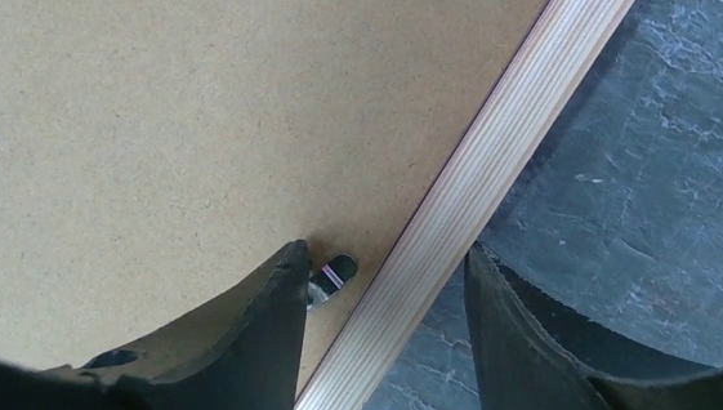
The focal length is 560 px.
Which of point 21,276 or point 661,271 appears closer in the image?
point 661,271

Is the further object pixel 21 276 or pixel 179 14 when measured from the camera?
pixel 21 276

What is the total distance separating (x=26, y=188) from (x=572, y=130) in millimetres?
157

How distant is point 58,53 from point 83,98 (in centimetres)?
1.4

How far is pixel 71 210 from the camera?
0.166m

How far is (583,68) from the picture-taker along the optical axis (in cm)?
13.7

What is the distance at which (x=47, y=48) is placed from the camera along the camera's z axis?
0.156 metres

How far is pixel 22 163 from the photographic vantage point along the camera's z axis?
165 millimetres

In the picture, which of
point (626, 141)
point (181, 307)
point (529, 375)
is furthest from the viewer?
point (181, 307)

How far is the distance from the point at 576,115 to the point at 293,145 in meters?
0.077

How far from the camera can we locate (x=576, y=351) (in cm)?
7.5

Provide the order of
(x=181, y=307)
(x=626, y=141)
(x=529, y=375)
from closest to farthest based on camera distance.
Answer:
(x=529, y=375), (x=626, y=141), (x=181, y=307)

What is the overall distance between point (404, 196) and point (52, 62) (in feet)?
0.343

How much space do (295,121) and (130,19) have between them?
0.052 m

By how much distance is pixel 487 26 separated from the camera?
0.459ft

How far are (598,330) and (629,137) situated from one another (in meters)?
0.078

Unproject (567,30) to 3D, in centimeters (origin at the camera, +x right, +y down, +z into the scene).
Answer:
(5.2, -4.4, 13.6)

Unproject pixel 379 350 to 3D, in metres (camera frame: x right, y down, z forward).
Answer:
(0.005, 0.041, 0.158)

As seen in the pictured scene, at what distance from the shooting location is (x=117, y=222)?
6.47 inches

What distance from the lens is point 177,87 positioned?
0.501 ft

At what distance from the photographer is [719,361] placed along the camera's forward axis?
153mm

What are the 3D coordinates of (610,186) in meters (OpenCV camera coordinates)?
(0.068, -0.005, 0.148)
